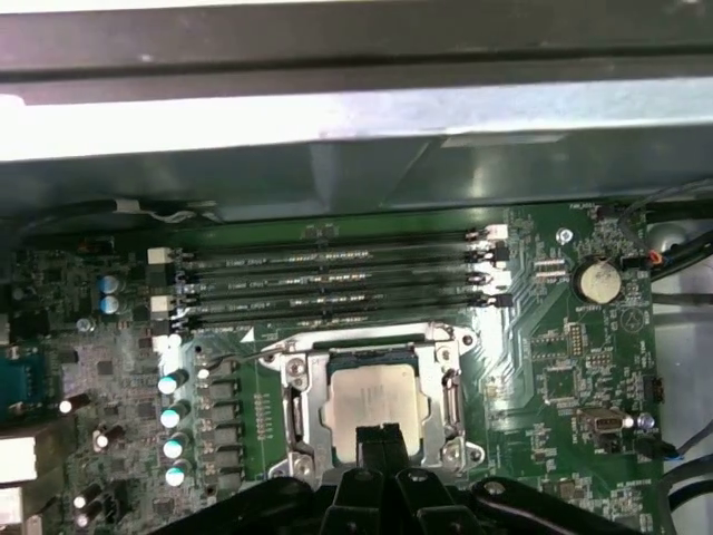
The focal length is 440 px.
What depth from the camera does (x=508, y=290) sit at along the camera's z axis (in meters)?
0.213

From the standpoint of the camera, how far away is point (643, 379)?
0.218m

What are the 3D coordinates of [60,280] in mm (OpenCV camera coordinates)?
(-134, 4, 200)

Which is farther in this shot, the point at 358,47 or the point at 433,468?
the point at 433,468

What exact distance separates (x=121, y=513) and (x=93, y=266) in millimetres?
112

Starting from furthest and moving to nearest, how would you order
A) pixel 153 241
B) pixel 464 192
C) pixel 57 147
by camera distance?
pixel 153 241
pixel 464 192
pixel 57 147

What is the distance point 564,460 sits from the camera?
0.215 m

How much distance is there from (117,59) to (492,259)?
17.2 centimetres

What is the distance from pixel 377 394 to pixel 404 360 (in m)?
0.020

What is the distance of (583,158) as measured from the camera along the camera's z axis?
128 millimetres

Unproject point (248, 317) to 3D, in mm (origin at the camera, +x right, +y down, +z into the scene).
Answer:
(-49, 21, 205)

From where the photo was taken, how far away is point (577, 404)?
0.708ft

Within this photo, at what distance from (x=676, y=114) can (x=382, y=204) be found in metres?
0.131

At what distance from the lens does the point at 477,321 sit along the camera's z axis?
212 millimetres

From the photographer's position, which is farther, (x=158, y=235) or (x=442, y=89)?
(x=158, y=235)

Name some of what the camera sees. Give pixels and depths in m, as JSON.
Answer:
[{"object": "thin locking lever", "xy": [347, 338], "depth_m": 0.206}, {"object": "silver cpu cover", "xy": [451, 392], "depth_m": 0.206}, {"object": "coin battery", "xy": [597, 278], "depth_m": 0.211}]

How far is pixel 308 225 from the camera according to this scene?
0.207m

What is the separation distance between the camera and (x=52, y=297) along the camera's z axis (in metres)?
0.200
